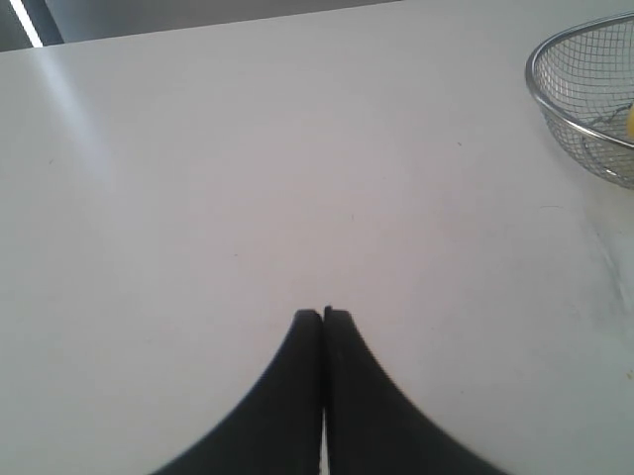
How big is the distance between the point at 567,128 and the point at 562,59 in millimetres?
97

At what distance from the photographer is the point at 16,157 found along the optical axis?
0.431 m

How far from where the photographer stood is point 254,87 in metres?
0.498

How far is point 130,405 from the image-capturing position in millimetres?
241

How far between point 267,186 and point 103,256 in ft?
0.401

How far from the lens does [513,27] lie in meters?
0.551

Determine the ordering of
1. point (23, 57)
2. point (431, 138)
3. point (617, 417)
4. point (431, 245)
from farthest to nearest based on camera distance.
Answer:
point (23, 57), point (431, 138), point (431, 245), point (617, 417)

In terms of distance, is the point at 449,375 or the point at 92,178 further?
the point at 92,178

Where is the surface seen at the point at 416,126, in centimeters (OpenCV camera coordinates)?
(8.5, -7.5, 41.1)

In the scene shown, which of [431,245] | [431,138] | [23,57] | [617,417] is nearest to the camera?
[617,417]

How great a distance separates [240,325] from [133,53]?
45.7 centimetres

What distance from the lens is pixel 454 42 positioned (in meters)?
0.536

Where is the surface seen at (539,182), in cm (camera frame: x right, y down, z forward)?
(15.5, -2.3, 34.0)

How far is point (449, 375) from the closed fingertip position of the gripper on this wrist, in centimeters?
14.1

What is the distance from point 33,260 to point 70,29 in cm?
61.6

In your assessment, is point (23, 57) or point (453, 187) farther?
point (23, 57)

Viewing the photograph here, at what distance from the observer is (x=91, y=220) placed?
35.5 centimetres

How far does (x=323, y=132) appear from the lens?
0.417 meters

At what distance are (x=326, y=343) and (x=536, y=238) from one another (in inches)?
9.57

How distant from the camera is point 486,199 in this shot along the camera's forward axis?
332 millimetres

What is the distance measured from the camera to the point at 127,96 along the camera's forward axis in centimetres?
51.0

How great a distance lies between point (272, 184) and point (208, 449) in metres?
0.307

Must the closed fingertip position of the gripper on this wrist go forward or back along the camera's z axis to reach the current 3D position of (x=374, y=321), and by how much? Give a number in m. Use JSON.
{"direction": "forward", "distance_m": 0.144}

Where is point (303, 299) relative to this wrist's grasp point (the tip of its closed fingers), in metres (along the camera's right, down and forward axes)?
(-0.009, 0.016, 0.160)

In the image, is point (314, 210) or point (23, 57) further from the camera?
point (23, 57)

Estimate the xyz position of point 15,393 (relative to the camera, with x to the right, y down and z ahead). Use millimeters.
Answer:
(-154, 91, 252)

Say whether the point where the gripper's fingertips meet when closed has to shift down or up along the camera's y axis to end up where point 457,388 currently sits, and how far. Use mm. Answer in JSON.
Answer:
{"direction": "down", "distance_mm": 50}
